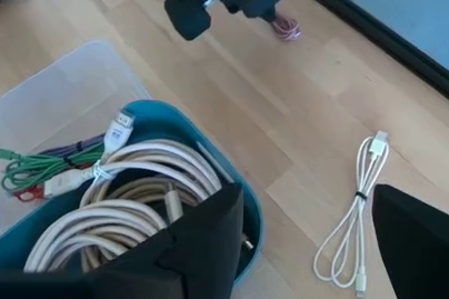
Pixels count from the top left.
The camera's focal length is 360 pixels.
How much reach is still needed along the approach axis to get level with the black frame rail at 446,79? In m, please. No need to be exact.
0.34m

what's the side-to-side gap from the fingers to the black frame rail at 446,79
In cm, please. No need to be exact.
19cm right

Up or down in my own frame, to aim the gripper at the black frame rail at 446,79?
down

